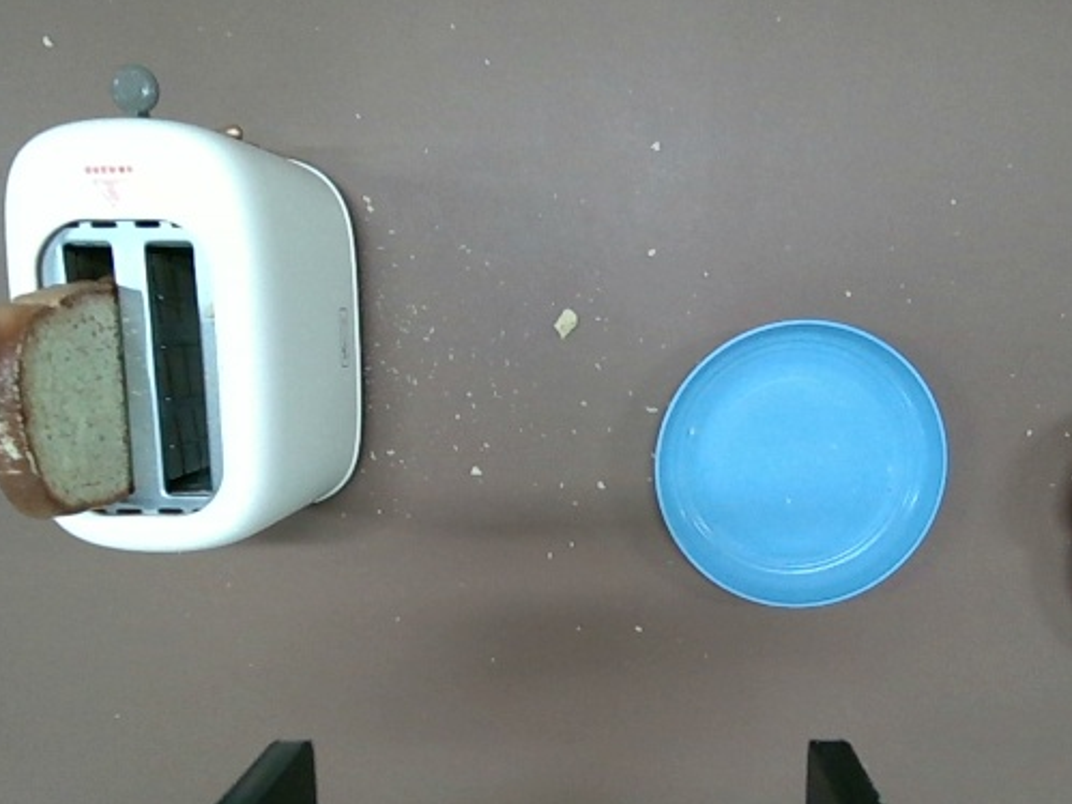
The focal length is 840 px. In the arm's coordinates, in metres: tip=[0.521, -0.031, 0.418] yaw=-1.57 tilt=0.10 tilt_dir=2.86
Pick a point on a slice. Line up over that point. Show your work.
Slice: pixel (48, 347)
Spot straight below the gripper: (618, 421)
Gap right in the picture ≈ -0.246 m
Gap up in the picture ≈ 0.072 m
Picture right, in the arm's axes = (cos(yaw), sin(yaw)) = (cos(-1.57), sin(-1.57)) = (0.001, -1.000)
Picture up, in the arm's axes = (-sin(yaw), cos(yaw)) = (1.000, 0.001)
Move = gap right * picture right + gap up * picture up = -0.246 * (0.001, -1.000) + 0.072 * (1.000, 0.001) = (0.072, 0.246) m
New position = tip + move = (0.521, -0.031) + (0.072, 0.246) = (0.593, 0.215) m
Distance to move = sqrt(0.072^2 + 0.246^2) = 0.256 m
Already lined up (within 0.02 m)? 0.256 >= 0.02, so no
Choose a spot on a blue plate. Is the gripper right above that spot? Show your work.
Blue plate: pixel (804, 454)
Spot straight below the gripper: (618, 421)
Gap right in the picture ≈ 0.130 m
Gap up in the picture ≈ -0.024 m
Picture right, in the arm's axes = (cos(yaw), sin(yaw)) = (cos(-1.57), sin(-1.57)) = (0.001, -1.000)
Picture up, in the arm's axes = (-sin(yaw), cos(yaw)) = (1.000, 0.001)
Move = gap right * picture right + gap up * picture up = 0.130 * (0.001, -1.000) + (-0.024) * (1.000, 0.001) = (-0.024, -0.130) m
New position = tip + move = (0.521, -0.031) + (-0.024, -0.130) = (0.497, -0.161) m
Distance to move = sqrt((-0.024)^2 + (-0.130)^2) = 0.132 m
Lined up (within 0.02 m)? 0.132 >= 0.02, so no
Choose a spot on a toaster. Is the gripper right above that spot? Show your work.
Toaster: pixel (220, 239)
Spot straight below the gripper: (618, 421)
Gap right in the picture ≈ -0.191 m
Gap up in the picture ≈ 0.120 m
Picture right, in the arm's axes = (cos(yaw), sin(yaw)) = (cos(-1.57), sin(-1.57)) = (0.001, -1.000)
Picture up, in the arm's axes = (-sin(yaw), cos(yaw)) = (1.000, 0.001)
Move = gap right * picture right + gap up * picture up = -0.191 * (0.001, -1.000) + 0.120 * (1.000, 0.001) = (0.120, 0.191) m
New position = tip + move = (0.521, -0.031) + (0.120, 0.191) = (0.641, 0.160) m
Distance to move = sqrt(0.120^2 + 0.191^2) = 0.226 m
Lined up (within 0.02 m)? 0.226 >= 0.02, so no
